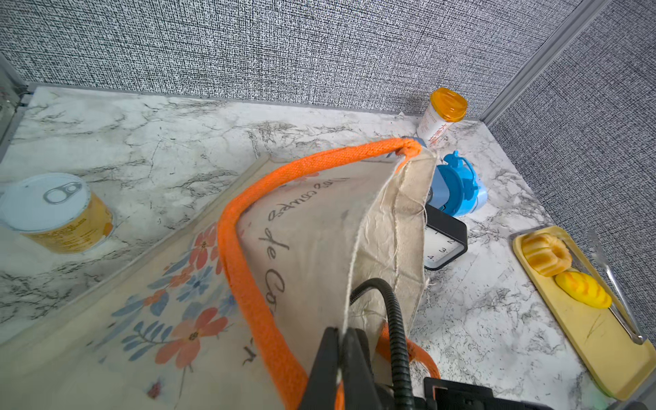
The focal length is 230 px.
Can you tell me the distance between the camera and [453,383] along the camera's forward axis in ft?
0.59

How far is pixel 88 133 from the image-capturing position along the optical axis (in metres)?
0.37

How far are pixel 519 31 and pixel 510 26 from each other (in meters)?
0.04

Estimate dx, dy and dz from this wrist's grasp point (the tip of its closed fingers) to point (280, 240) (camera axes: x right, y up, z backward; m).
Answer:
(-0.031, 0.034, -0.034)

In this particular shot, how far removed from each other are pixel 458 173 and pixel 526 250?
0.26 m

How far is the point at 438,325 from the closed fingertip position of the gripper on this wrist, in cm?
36.2

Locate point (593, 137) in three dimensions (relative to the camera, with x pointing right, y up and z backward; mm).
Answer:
(660, 173, -584)

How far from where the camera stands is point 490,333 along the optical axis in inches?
16.03

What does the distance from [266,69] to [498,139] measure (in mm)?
768

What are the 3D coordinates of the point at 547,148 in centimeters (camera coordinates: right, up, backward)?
(62.2, 16.8, -67.0)

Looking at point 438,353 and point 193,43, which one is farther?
point 193,43

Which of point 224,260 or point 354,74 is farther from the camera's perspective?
point 354,74

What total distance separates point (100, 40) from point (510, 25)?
0.86 metres

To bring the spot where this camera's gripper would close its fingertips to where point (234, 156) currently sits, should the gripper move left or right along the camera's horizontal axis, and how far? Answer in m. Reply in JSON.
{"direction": "left", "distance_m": 0.188}

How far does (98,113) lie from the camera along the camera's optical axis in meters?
0.39

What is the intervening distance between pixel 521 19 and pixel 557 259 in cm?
54.4

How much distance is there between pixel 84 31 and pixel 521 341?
0.90 meters

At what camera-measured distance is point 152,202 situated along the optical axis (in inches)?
13.66

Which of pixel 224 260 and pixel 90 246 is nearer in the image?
pixel 224 260

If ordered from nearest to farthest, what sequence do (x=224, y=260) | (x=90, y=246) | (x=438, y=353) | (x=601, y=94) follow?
(x=224, y=260) < (x=90, y=246) < (x=438, y=353) < (x=601, y=94)

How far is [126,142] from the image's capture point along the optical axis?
14.97 inches

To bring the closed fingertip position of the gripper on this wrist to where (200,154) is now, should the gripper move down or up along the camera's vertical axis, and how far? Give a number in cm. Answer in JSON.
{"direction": "up", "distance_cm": 14.3}

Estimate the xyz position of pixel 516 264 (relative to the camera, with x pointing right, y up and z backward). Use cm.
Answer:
(40.1, -11.4, -50.8)

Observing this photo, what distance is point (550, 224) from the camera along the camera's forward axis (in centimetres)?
61.6

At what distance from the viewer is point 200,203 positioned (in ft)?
1.20

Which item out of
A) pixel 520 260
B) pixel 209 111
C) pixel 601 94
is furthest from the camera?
pixel 601 94

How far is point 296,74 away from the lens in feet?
1.71
